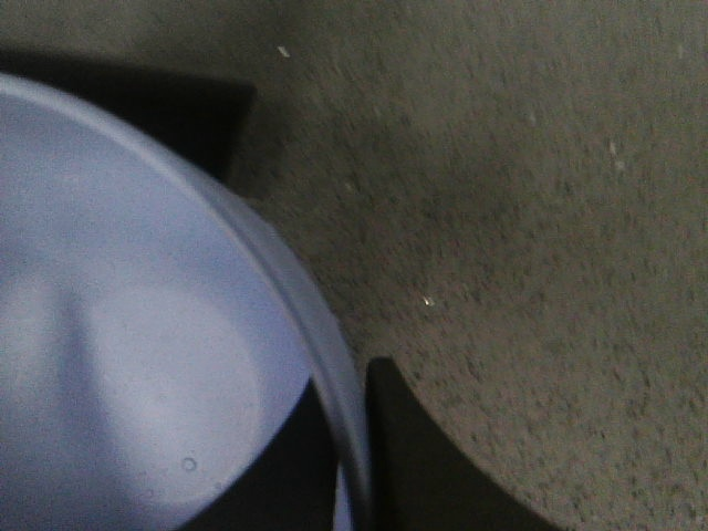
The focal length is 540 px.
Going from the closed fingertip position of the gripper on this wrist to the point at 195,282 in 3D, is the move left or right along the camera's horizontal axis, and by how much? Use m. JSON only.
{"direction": "left", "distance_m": 0.044}

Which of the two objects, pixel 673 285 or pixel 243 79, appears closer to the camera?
pixel 673 285

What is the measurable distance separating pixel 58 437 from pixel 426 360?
168 mm

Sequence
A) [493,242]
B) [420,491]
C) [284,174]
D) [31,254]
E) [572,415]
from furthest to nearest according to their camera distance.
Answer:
[284,174] > [493,242] > [572,415] > [31,254] > [420,491]

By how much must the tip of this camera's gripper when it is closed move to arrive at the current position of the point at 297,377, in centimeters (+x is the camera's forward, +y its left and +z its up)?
(2.3, 1.6, 0.0)

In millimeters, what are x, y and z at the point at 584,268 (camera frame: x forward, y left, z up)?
(274, -114, -7)

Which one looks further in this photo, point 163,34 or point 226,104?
point 163,34

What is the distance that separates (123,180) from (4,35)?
32.0cm

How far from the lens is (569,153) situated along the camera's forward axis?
289 millimetres

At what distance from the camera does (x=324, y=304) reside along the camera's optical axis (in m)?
0.12

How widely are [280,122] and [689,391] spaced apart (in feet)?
0.83

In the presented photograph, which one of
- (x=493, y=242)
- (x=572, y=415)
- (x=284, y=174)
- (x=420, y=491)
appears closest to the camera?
(x=420, y=491)

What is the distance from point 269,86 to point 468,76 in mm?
117

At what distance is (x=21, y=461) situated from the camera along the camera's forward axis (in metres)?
0.15

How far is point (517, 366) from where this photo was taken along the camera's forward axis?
0.876 ft

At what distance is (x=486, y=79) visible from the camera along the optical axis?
0.31m

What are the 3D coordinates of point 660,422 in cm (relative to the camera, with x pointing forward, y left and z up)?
(25.3, -14.0, -7.8)

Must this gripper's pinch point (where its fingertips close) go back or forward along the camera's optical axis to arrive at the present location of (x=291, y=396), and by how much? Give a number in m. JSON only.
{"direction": "forward", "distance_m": 0.025}

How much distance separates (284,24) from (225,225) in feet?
0.84

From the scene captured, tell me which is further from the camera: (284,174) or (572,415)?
(284,174)

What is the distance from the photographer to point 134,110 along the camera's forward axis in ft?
1.07

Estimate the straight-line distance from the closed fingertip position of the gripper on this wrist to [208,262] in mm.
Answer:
54

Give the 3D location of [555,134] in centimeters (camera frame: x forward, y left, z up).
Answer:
(29.3, -10.6, 6.4)

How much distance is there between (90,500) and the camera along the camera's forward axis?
154mm

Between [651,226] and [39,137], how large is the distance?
0.27 meters

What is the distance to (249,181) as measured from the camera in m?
0.31

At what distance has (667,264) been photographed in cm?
26.9
